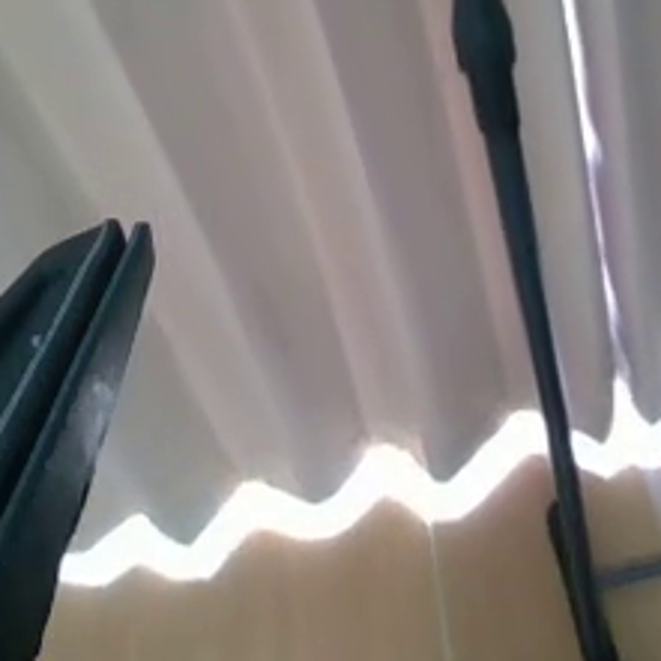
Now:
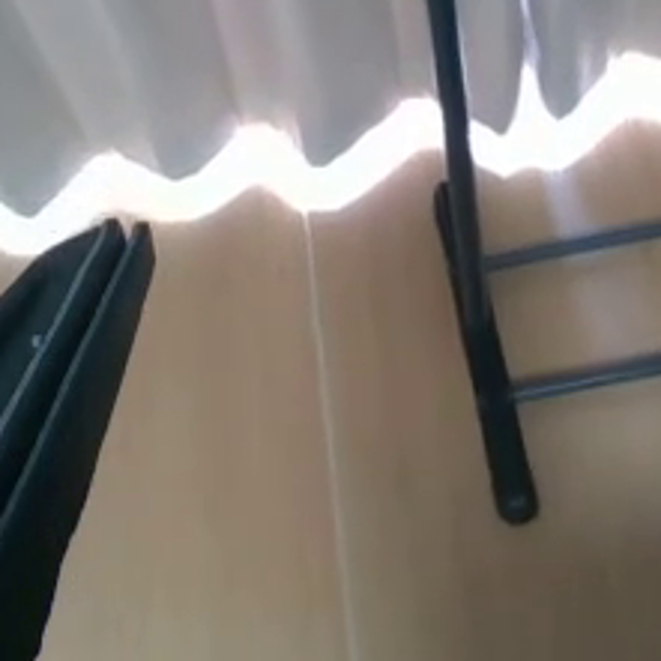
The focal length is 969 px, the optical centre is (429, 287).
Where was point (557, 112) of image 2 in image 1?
[650, 418]
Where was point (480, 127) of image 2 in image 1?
[581, 435]
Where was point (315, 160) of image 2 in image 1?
[438, 475]
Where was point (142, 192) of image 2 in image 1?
[286, 515]
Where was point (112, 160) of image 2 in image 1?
[258, 487]
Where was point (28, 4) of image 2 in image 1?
[197, 370]
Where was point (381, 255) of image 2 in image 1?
[500, 566]
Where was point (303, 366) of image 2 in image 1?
out of view
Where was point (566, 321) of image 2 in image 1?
out of view
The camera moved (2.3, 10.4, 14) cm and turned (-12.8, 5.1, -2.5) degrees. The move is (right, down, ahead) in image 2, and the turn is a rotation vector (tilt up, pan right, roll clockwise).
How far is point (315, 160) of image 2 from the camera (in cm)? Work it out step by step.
Same point in image 1: (438, 475)
Lens distortion: small
Without the rotation = (438, 475) rotated by (12.8, -5.1, 2.5) degrees = (348, 255)
Shift in y = 255 - 160 = 95 px
Pixels from centre = 255 - 287 = -32 px
Depth = (focal length * move down - pixels from centre * move ahead) / shift = (969 * 10.4 - (-32) * 14) / 95 = (10077.6 - (-448)) / 95 = 10525.6 / 95 = 110.8 cm
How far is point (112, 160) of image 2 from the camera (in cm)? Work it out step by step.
Same point in image 1: (258, 487)
Lens distortion: small
Without the rotation = (258, 487) rotated by (12.8, -5.1, 2.5) degrees = (168, 260)
Shift in y = 260 - 160 = 100 px
Pixels from centre = 260 - 287 = -27 px
Depth = (focal length * move down - pixels from centre * move ahead) / shift = (969 * 10.4 - (-27) * 14) / 100 = (10077.6 - (-378)) / 100 = 10455.6 / 100 = 104.6 cm
